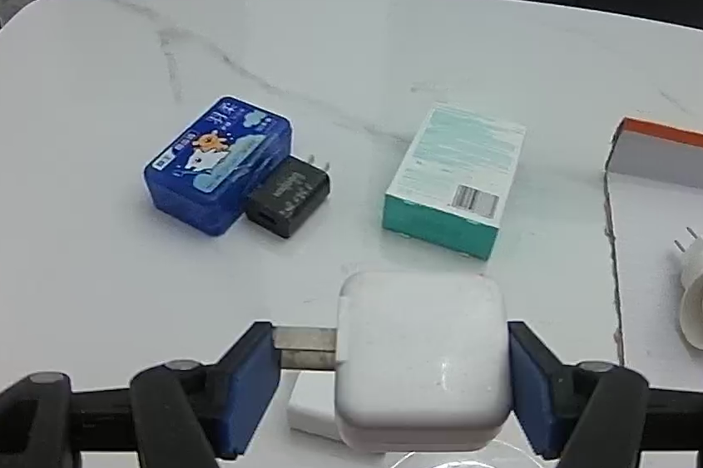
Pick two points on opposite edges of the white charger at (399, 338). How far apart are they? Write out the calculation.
True size ≈ 4.3 cm
Edge pixels: (399, 271), (399, 452)
Size in the image = 452 − 271 = 181 px
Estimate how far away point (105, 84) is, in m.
0.468
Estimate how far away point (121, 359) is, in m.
0.306
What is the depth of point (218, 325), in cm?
32.8
